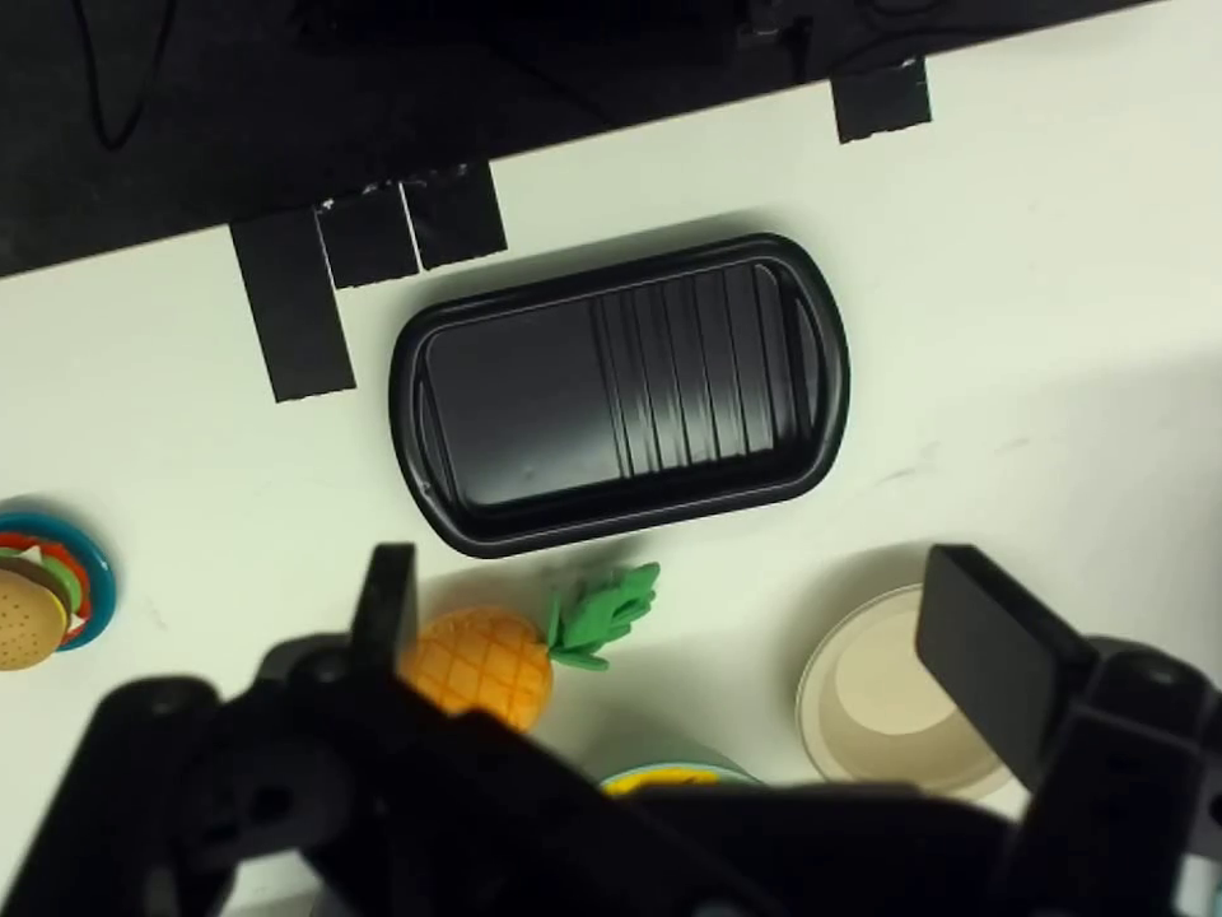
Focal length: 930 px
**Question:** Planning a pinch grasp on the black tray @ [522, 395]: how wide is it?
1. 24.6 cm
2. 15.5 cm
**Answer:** 2

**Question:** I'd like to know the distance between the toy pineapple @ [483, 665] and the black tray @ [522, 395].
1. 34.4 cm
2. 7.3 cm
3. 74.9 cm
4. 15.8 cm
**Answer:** 4

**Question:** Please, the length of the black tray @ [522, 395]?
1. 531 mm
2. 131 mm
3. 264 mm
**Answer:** 3

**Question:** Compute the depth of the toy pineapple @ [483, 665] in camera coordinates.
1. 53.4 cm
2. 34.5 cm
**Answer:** 1

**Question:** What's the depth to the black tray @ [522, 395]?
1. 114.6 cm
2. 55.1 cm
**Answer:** 2

